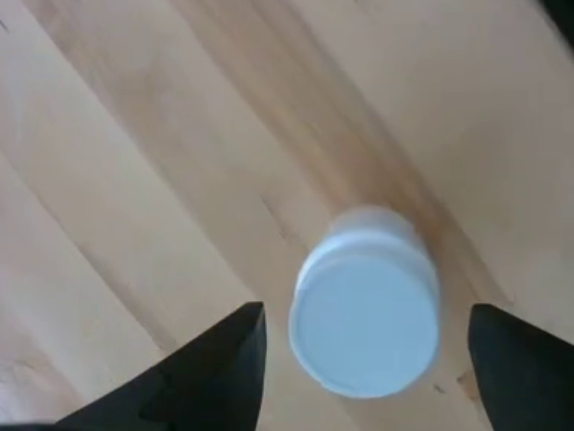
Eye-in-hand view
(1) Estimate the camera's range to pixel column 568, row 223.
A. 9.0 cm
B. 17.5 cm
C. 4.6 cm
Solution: B. 17.5 cm
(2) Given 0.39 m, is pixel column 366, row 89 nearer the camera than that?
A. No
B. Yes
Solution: B. Yes
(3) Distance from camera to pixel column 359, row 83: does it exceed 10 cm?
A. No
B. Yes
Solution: B. Yes
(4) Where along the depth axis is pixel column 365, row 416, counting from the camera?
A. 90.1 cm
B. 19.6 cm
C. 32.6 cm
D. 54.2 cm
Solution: B. 19.6 cm
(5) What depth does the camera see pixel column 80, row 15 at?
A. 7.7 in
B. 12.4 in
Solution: A. 7.7 in
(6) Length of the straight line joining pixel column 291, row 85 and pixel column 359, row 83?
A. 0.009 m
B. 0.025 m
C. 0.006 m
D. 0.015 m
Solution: B. 0.025 m
